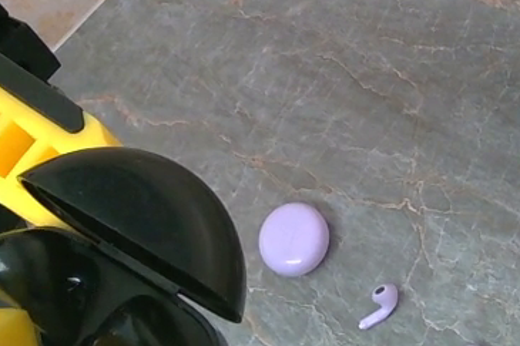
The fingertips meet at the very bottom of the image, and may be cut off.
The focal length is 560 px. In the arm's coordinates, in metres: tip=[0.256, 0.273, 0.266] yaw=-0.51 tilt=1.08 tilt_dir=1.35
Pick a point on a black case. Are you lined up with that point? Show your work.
Black case: pixel (128, 316)
Where the gripper would land, going straight down: (285, 334)
Offset right in the image ≈ -0.023 m
Offset up in the image ≈ 0.002 m
Image right, in the arm's axes = (cos(yaw), sin(yaw)) = (cos(-0.51), sin(-0.51)) = (0.873, -0.488)
Image up, in the arm's axes = (-sin(yaw), cos(yaw)) = (0.488, 0.873)
Move = offset right × image right + offset up × image up = -0.023 × (0.873, -0.488) + 0.002 × (0.488, 0.873) = (-0.019, 0.013) m
Goal = tip + move = (0.256, 0.273) + (-0.019, 0.013) = (0.237, 0.286) m
Distance to move = √((-0.019)² + 0.013²) = 0.023 m
Lined up (within 0.02 m)? 0.023 ≥ 0.02, so no
